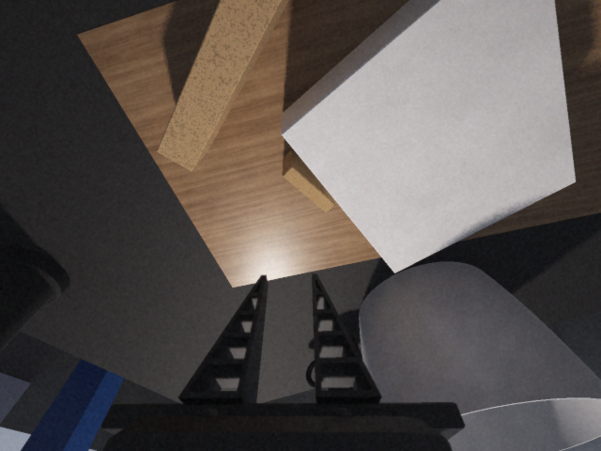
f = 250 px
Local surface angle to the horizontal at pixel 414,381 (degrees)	89 degrees
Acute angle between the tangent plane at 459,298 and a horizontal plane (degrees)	84 degrees
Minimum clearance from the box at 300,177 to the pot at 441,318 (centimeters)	17.2 cm
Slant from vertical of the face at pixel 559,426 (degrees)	0 degrees
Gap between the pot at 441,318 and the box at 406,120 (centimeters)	7.9 cm
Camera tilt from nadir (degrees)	36 degrees
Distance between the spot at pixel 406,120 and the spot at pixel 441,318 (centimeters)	22.3 cm
